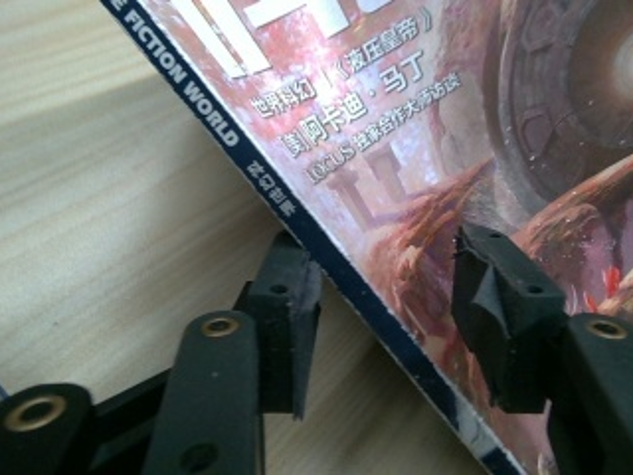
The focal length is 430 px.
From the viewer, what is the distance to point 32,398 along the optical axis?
61 mm

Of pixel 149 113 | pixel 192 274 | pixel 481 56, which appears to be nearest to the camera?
pixel 481 56

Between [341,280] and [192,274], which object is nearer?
[341,280]

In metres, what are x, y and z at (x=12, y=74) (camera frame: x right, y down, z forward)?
(-0.118, -0.064, 0.175)

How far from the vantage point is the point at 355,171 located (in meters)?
0.12

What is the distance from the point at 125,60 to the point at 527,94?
168mm

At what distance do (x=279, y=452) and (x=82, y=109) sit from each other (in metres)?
0.15

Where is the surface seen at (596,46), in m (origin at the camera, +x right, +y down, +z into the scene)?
(0.090, -0.062, 0.130)

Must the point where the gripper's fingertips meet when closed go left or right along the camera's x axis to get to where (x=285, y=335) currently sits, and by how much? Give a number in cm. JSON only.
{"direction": "left", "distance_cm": 2.5}

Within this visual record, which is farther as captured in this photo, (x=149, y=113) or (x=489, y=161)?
(x=149, y=113)

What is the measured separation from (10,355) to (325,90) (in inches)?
4.53

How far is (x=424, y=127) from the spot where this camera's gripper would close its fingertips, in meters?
0.05

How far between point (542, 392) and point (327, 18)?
10.5 centimetres

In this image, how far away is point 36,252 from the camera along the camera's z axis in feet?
0.47

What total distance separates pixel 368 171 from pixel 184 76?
0.183ft

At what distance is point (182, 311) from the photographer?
0.480 feet

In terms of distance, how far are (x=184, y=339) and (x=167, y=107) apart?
0.481ft

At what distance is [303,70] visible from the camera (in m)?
0.12

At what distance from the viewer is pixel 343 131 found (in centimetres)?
12.2

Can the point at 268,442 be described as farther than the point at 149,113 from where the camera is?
No

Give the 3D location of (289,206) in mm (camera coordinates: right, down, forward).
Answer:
(-5, -6, 84)

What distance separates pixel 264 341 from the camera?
77 mm

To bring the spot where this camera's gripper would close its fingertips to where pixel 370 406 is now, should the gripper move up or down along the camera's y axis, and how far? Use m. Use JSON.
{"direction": "down", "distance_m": 0.052}

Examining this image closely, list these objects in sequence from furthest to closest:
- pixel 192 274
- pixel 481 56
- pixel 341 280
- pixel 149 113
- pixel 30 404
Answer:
pixel 149 113 → pixel 192 274 → pixel 481 56 → pixel 341 280 → pixel 30 404

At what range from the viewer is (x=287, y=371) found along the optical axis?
0.08 meters

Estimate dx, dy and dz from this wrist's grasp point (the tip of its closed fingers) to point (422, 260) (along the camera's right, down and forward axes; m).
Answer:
(0.013, 0.001, 0.019)

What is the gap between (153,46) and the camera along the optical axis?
0.09m
